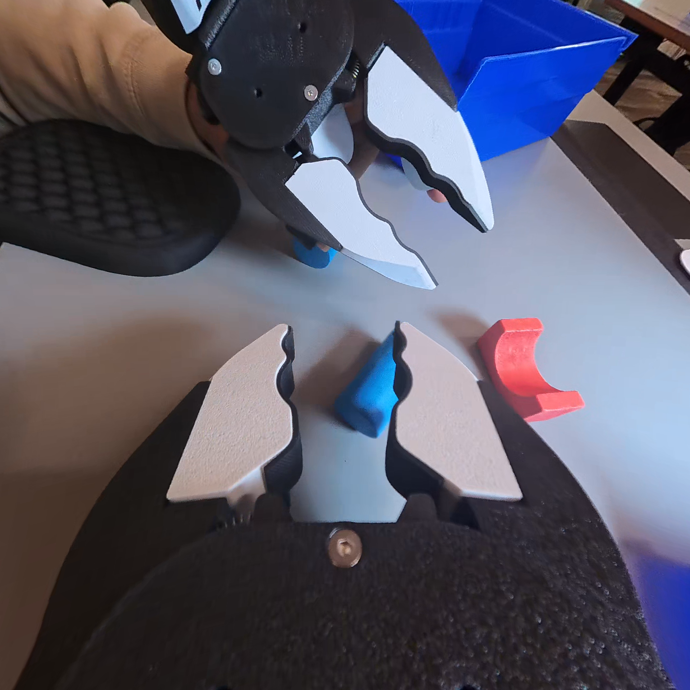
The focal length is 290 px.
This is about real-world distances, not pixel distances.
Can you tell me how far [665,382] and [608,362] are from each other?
0.045m

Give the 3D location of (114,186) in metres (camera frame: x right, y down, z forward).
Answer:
(-0.165, -0.113, 0.207)

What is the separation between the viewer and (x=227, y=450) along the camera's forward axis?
0.232 ft

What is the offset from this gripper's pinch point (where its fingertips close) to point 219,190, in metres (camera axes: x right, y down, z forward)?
(-0.097, -0.111, 0.080)

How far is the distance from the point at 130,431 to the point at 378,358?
0.137m

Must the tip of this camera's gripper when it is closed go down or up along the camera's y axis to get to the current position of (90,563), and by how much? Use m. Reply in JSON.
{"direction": "down", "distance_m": 0.047}

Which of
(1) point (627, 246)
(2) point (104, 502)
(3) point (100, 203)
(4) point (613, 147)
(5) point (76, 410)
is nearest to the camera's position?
(2) point (104, 502)

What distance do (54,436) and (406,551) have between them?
7.21 inches

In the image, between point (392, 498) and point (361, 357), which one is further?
point (361, 357)

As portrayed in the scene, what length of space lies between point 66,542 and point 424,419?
16.5 cm

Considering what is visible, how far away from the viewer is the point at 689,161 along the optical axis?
81.28 inches

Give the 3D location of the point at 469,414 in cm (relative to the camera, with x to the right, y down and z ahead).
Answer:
(3.4, 1.9, 8.0)

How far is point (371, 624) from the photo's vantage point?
0.041 m

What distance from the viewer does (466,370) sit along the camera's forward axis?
0.318ft

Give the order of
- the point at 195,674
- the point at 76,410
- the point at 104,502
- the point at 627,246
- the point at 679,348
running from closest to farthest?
1. the point at 195,674
2. the point at 104,502
3. the point at 76,410
4. the point at 679,348
5. the point at 627,246

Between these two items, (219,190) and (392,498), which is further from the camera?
(219,190)

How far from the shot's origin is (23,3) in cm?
18.4

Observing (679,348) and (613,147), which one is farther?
(613,147)

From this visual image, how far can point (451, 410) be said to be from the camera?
0.082 m

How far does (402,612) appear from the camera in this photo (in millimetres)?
42

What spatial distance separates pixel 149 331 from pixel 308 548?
17.9 cm

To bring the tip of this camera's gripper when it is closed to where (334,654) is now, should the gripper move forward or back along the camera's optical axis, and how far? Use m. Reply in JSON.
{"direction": "back", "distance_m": 0.105}

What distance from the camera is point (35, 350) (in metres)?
0.163

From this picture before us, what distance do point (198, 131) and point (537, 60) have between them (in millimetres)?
275

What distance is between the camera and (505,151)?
1.159 ft

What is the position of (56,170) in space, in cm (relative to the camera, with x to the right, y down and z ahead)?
(-20.6, -12.5, 20.6)

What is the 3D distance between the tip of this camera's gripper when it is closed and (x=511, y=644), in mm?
118
